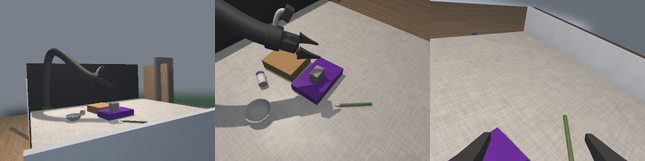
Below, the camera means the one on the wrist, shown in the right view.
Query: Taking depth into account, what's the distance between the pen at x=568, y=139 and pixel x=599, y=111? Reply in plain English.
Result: The real-world distance between the pen at x=568, y=139 and pixel x=599, y=111 is approximately 16.2 cm.
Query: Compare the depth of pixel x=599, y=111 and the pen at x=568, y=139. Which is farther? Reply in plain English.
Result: Between the pen at x=568, y=139 and pixel x=599, y=111, the one that lies farther from the camera is pixel x=599, y=111.
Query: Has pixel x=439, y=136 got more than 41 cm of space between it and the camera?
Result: No.
